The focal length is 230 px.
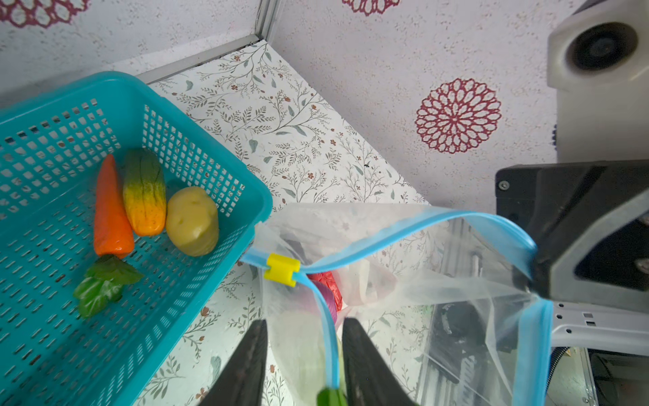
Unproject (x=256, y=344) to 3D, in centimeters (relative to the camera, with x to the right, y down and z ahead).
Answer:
(-1.6, 4.5, 7.6)

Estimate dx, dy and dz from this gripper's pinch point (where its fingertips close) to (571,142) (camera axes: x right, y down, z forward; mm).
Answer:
(163, -84, 44)

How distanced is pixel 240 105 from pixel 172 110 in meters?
0.212

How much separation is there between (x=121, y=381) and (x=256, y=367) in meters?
0.218

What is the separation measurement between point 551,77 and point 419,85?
1.601ft

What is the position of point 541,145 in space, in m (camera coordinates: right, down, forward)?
(0.514, -0.113, 0.491)

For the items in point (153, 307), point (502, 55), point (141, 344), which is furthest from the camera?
point (502, 55)

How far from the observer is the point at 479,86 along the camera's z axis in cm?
48.7

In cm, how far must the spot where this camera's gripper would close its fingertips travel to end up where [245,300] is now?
28.1

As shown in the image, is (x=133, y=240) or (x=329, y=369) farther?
(x=133, y=240)

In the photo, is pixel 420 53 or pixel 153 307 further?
pixel 420 53

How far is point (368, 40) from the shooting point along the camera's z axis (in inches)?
21.39

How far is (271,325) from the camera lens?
0.139 metres

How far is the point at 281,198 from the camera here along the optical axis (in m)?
0.442

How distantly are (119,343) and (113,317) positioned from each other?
30 millimetres

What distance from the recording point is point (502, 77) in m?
0.460

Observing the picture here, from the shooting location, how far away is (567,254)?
3.58 inches

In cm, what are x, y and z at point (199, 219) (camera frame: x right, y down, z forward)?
(-14.3, 2.4, 30.8)

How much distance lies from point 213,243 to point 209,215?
3.8 cm

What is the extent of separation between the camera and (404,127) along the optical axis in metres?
0.621

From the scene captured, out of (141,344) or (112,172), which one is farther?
(112,172)

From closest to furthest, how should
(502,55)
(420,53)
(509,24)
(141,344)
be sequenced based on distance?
(141,344) < (509,24) < (502,55) < (420,53)

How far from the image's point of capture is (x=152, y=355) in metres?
0.197

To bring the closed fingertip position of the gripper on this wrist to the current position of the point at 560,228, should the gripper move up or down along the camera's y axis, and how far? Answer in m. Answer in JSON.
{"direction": "up", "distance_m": 0.040}

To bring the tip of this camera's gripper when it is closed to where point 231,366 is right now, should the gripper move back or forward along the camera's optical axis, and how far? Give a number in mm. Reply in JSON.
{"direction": "back", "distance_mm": 27}

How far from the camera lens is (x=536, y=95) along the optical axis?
1.472 feet

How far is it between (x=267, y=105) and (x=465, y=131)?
0.481m
